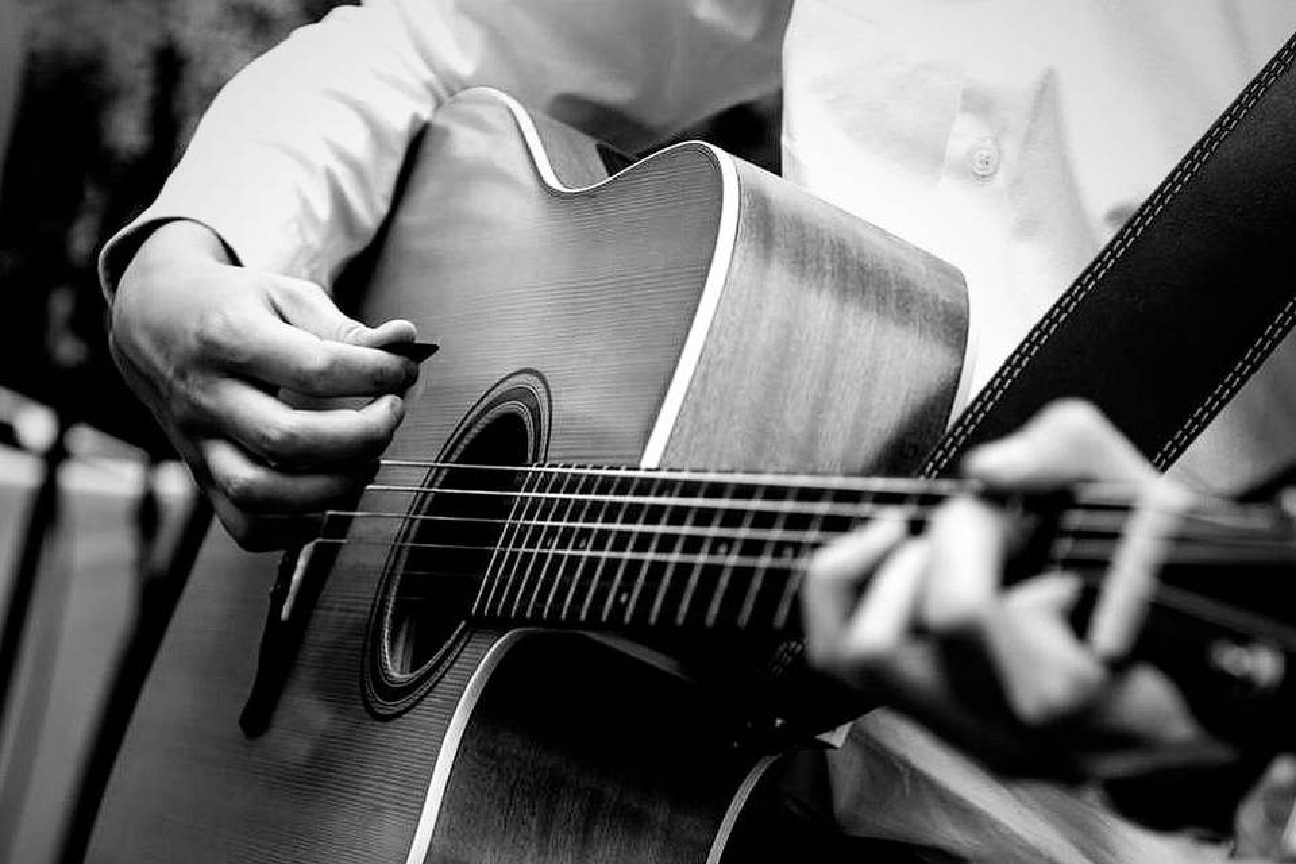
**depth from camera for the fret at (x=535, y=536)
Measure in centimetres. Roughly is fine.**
approximately 79cm

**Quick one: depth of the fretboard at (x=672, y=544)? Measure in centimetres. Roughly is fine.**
approximately 70cm

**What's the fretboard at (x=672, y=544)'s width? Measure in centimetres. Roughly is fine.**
approximately 5cm

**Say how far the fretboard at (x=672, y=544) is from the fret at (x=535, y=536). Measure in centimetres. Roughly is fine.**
approximately 11cm

